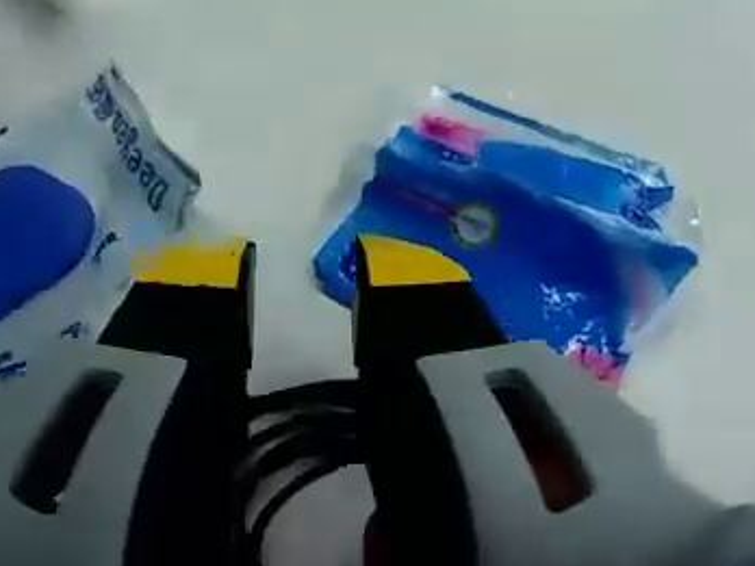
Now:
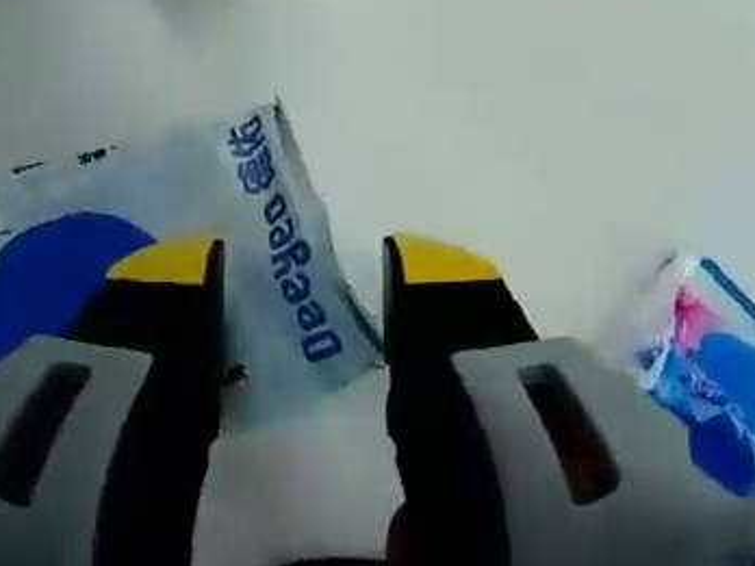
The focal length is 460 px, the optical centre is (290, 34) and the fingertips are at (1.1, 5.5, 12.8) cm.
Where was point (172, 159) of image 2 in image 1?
[49, 116]
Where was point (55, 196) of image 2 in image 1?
out of view
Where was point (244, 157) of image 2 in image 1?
[96, 102]
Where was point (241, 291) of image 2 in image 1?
[107, 186]
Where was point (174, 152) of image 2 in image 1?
[50, 112]
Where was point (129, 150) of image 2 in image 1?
[20, 121]
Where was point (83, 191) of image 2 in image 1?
out of view
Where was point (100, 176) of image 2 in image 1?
[5, 145]
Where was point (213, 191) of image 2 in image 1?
[78, 127]
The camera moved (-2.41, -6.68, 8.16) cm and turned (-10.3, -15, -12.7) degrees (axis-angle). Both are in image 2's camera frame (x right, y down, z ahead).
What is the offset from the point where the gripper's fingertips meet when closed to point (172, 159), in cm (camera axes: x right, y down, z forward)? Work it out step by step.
Same point in image 1: (49, 116)
Lens distortion: significant, but it mostly cancels in the depth
Without the rotation = (49, 116) rotated by (10.3, 15, 12.7) degrees = (185, -8)
Shift in y = -8 - 159 = -167 px
Pixels from centre = -8 - 34 = -42 px
Depth = (focal length · move down - pixels from centre · move ahead) / shift = (460 · (-6.68) - (-42) · 8.16) / (-167) = (-3072.8 - (-342.72)) / (-167) = -2730.08 / (-167) = 16.3 cm
Right of the camera ≈ -4.4 cm
Down from the camera ≈ 4.6 cm
Offset = (right, down, depth) - fingertips = (-4.4, 4.6, 16.3) - (1.1, 5.5, 12.8) = (-5.5, -0.9, 3.5) cm
Would the fingertips close on that exact spot? no
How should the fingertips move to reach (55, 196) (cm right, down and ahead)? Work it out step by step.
Same point in image 1: out of view, so can't triangulate
Estimated depth ≈ 16.3 cm
Right of the camera ≈ -9.7 cm
Down from the camera ≈ 6.7 cm
Offset = (right, down, depth) - fingertips = (-9.7, 6.7, 16.3) - (1.1, 5.5, 12.8) = (-10.8, 1.2, 3.5) cm
Would the fingertips close on that exact spot? no
